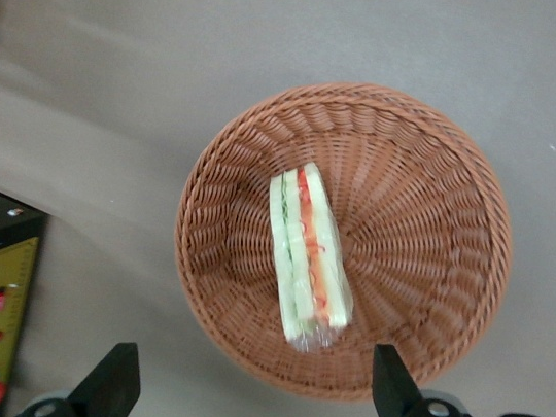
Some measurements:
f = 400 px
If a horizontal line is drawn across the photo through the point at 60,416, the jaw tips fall above it.
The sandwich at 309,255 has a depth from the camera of 12.2 inches.
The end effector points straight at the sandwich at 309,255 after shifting 1.1 inches right and 0.0 inches up.
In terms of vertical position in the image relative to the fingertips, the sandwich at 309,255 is further up.
